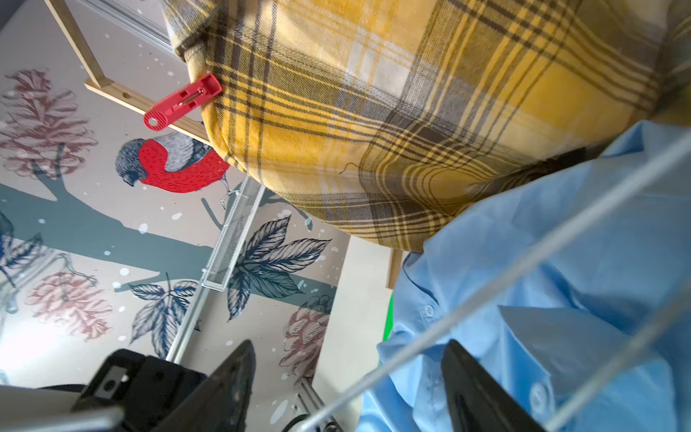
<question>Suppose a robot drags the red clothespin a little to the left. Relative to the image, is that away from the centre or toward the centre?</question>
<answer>away from the centre</answer>
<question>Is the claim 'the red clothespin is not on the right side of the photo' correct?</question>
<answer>yes</answer>
